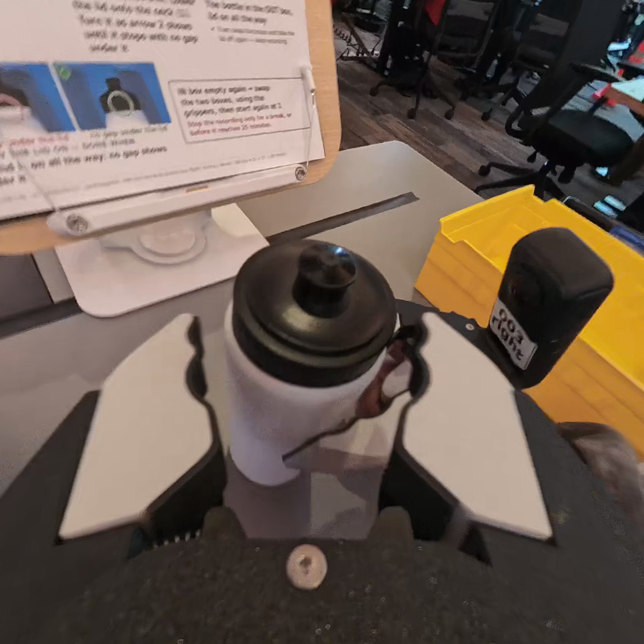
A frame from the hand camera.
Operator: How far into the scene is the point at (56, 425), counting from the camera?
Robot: 25.9 cm
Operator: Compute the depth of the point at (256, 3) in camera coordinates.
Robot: 27.2 cm
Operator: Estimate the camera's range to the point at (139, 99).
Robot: 23.7 cm
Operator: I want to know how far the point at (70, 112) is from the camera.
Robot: 21.6 cm
